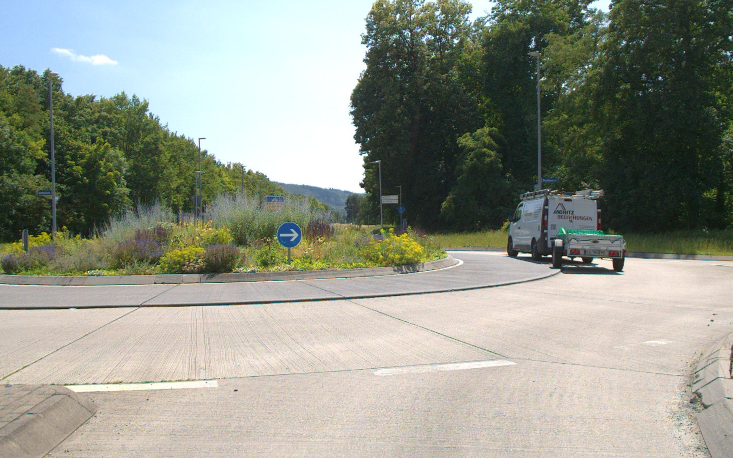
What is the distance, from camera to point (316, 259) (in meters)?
16.5

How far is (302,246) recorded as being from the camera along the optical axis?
18.1 meters

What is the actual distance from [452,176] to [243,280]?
168 feet

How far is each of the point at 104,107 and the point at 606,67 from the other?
58.2m

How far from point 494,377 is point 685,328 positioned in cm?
396

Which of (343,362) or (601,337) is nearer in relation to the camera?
(343,362)

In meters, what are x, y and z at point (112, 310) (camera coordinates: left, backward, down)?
(4.09, -11.09, 1.25)

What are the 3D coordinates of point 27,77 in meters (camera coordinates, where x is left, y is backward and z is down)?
(32.18, -65.01, -13.71)

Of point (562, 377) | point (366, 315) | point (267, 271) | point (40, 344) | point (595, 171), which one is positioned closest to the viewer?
point (562, 377)

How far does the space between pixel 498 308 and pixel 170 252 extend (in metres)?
8.50

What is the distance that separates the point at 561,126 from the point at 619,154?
5.24 m

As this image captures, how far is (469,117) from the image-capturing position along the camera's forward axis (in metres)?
59.8

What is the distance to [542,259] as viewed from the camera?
21.1 meters

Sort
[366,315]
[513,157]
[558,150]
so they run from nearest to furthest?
[366,315] → [558,150] → [513,157]

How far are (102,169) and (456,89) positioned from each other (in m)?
32.5

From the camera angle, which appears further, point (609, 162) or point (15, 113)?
point (15, 113)

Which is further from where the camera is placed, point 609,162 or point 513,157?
point 513,157

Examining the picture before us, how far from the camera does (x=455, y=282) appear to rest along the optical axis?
46.8 ft

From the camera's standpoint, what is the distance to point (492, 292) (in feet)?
42.6

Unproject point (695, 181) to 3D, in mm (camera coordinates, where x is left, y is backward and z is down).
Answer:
(-18001, -37139, -2464)

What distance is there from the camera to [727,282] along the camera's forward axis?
1495 centimetres

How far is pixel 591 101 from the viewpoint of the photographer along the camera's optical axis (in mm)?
40321

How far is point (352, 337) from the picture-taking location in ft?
28.6
